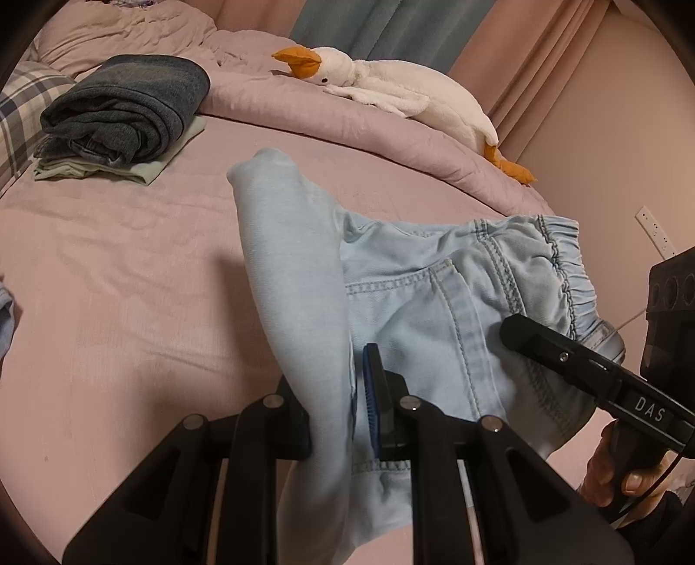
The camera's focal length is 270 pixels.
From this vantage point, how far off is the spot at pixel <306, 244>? 11.5 cm
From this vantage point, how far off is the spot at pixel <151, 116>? 17.7 cm
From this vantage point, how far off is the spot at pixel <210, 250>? 20.5 cm
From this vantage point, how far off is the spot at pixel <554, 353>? 10.7 cm
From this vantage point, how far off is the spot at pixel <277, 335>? 9.5 cm
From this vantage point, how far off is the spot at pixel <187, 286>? 17.7 cm
